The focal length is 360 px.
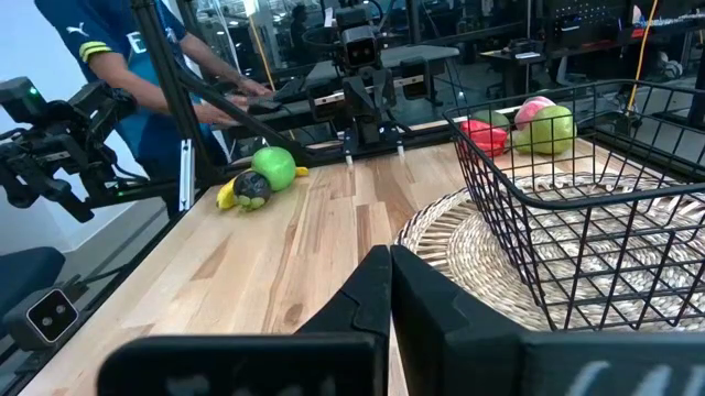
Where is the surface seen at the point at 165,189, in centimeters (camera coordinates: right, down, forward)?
(-42.1, -1.9, 76.8)

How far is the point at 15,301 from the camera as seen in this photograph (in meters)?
1.11

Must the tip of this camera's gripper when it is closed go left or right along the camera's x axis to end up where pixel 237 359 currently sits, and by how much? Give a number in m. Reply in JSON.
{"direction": "left", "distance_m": 0.022}

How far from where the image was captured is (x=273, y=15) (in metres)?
3.48

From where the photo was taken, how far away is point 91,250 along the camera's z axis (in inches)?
105.35

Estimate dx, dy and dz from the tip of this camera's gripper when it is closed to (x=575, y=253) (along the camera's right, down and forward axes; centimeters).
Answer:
(20.2, 3.6, 24.1)

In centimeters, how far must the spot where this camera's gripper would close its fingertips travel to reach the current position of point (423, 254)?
29.5

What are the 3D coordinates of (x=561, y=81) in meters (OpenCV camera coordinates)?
(1.889, -1.096, 3.325)

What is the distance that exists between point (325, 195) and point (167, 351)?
1.875ft

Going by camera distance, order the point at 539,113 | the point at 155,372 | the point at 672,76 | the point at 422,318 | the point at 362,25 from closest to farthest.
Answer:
the point at 155,372, the point at 422,318, the point at 362,25, the point at 539,113, the point at 672,76

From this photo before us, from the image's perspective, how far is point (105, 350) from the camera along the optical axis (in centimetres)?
35.4

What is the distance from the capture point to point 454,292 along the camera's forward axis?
73 mm

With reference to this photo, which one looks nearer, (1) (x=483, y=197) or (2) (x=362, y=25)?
(1) (x=483, y=197)

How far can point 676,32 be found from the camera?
7.375 feet

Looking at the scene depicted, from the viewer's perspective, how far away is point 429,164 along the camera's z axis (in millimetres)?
641

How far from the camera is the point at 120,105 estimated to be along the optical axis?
774 millimetres

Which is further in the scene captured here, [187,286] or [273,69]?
[273,69]

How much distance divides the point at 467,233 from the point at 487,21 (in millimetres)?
3803

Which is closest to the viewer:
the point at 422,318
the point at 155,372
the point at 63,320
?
the point at 155,372

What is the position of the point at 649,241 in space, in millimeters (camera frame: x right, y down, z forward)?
(280, 42, 342)

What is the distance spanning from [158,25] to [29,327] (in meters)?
0.52

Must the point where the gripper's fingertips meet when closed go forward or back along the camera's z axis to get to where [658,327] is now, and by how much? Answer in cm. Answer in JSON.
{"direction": "forward", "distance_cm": 14.9}

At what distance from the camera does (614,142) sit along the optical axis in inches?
21.85

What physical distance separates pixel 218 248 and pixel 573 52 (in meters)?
2.52

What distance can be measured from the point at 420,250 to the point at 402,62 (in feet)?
0.95

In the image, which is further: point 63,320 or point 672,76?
point 672,76

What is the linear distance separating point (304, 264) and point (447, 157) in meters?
0.35
